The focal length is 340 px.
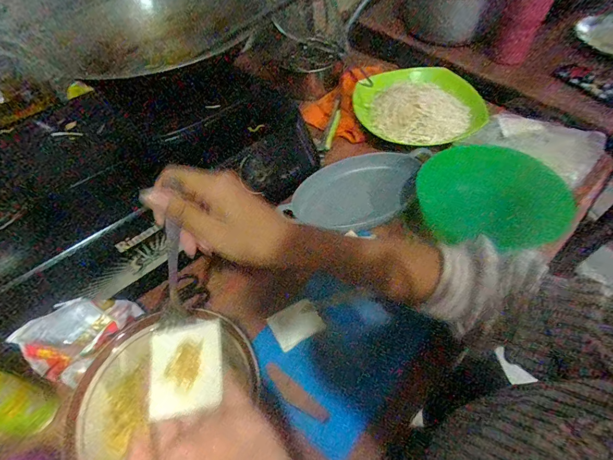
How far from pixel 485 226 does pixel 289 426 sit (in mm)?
400

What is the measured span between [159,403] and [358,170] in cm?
42.0

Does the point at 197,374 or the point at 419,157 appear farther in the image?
the point at 419,157

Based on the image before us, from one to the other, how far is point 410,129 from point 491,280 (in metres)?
0.355

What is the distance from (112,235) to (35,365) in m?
0.150

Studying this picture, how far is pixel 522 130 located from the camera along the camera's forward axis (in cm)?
54.4

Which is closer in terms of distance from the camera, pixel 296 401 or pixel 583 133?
pixel 296 401

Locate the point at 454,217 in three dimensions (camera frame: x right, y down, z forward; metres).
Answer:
(0.234, -0.019, 0.539)

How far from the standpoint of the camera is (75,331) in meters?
0.390

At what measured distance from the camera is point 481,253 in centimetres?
30.5

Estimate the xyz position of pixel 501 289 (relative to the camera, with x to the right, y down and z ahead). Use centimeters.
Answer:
(16.7, 5.1, 29.3)

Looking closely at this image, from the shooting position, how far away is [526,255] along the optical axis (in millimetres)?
300

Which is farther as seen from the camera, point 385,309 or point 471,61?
point 471,61

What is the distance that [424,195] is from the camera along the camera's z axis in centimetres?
53.8

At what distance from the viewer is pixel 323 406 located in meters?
0.353

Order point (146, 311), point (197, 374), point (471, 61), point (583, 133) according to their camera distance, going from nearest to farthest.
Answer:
point (197, 374) < point (146, 311) < point (583, 133) < point (471, 61)

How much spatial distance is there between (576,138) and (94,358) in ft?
2.282

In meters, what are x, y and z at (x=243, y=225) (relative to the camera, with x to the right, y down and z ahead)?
(-0.046, -0.004, 0.247)

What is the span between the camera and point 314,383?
365 mm

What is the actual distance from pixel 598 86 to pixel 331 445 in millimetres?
868

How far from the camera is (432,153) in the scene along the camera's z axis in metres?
0.544

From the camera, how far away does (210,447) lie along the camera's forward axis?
0.212 meters

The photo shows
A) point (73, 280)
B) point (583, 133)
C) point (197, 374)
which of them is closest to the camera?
point (197, 374)
